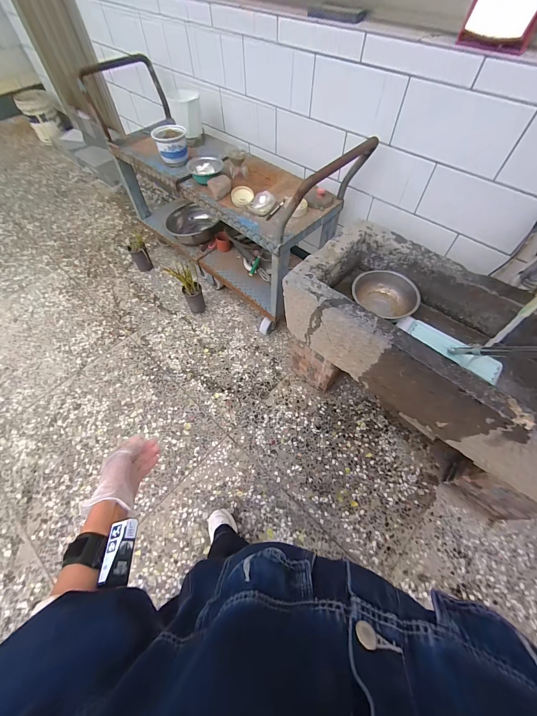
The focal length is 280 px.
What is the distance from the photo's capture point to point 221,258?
176.7 centimetres

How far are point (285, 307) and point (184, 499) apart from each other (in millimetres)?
966

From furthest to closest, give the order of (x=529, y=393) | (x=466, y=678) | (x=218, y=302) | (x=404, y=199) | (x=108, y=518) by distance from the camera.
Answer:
(x=218, y=302)
(x=404, y=199)
(x=529, y=393)
(x=108, y=518)
(x=466, y=678)

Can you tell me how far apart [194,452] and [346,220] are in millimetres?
1357

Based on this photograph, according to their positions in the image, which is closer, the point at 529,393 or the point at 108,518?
the point at 108,518

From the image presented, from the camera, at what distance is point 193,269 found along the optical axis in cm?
165.1

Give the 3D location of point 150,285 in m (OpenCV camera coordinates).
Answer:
(-0.827, -0.507, 1.983)

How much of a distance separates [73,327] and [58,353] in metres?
0.191

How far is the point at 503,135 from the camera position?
87.4 cm

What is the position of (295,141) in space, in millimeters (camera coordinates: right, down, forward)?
(132, -1044, 1367)

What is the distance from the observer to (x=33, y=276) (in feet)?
6.777

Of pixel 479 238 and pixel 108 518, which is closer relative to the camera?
pixel 108 518

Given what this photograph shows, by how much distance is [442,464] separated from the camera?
1358 mm

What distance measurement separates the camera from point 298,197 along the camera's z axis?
0.925 meters

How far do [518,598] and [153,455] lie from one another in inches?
59.97

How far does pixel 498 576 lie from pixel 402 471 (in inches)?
19.36

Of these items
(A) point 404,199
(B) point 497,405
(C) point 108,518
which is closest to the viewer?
(C) point 108,518

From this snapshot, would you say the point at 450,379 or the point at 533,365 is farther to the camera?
the point at 533,365

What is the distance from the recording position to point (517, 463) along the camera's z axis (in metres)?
0.857

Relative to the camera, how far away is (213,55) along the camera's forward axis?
128.8 centimetres

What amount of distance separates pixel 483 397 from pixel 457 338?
35.2 centimetres

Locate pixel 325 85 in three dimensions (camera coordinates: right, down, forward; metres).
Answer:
(0.226, -1.076, 1.119)

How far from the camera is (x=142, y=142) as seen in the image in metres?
1.733
